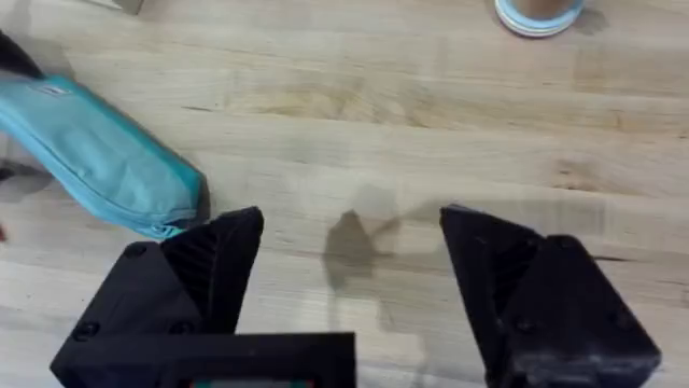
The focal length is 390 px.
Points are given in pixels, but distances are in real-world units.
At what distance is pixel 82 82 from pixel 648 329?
60.1 centimetres

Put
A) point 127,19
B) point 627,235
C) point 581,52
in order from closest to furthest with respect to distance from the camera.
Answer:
point 627,235, point 581,52, point 127,19

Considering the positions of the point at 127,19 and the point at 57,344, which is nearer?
the point at 57,344

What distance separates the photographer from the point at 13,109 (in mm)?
325

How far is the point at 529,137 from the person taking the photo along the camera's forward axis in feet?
1.19

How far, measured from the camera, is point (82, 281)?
0.40 metres

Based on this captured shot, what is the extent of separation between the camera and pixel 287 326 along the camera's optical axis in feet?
1.22

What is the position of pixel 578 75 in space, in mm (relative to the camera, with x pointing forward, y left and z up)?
(363, -212, 104)

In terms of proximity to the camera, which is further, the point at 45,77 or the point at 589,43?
the point at 45,77

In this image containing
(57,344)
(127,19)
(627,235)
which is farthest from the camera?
(127,19)

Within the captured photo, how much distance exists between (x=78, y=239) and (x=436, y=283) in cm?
36.5

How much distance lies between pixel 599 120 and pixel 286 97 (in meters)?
0.29

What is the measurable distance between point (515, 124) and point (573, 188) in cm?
7.7

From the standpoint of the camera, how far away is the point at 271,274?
1.241 feet

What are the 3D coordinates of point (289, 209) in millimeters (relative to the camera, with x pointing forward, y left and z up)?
(383, 59, -21)

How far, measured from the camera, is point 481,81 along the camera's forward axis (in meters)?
0.37

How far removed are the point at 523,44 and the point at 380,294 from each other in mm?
272

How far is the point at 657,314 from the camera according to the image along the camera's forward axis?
1.094ft

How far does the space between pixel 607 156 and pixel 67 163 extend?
460 millimetres

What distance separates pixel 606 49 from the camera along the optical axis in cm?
36.3

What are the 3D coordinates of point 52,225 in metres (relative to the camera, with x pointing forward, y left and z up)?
(0.413, 0.312, -0.039)

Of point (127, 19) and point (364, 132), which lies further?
point (127, 19)

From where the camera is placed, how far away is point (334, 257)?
37.3cm
